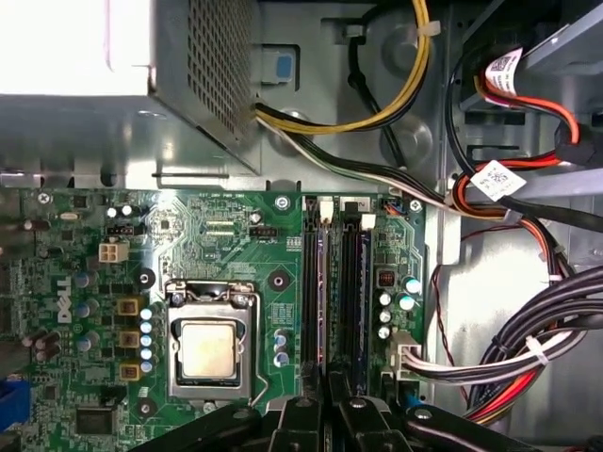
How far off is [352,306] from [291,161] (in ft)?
0.289

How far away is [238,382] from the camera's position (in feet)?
0.678

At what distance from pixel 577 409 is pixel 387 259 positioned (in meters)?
0.157

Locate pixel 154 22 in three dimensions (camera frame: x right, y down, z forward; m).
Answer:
(-0.025, -0.036, 0.064)

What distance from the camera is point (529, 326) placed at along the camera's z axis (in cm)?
15.7

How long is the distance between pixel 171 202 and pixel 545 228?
19.1cm

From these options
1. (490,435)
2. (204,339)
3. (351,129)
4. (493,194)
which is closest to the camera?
(490,435)

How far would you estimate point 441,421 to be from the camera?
0.097 meters

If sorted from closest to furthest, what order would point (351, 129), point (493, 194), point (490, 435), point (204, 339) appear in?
1. point (490, 435)
2. point (493, 194)
3. point (351, 129)
4. point (204, 339)

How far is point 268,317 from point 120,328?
0.084 metres

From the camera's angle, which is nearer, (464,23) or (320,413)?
(320,413)

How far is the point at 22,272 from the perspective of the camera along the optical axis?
21.0cm

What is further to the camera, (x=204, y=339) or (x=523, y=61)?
(x=204, y=339)

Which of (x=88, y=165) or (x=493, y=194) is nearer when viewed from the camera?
(x=493, y=194)

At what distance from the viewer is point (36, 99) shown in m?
0.067

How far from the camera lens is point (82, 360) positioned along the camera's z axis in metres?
0.212

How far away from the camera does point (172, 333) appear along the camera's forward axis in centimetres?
20.5

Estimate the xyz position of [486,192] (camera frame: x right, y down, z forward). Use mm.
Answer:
(73, -15, 145)

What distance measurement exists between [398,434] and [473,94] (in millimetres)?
171

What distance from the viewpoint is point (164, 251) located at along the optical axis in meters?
0.208

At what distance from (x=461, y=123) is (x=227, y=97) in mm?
142

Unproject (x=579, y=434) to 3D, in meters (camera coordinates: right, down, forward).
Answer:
(0.174, 0.126, 0.230)

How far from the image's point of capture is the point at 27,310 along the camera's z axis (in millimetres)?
211
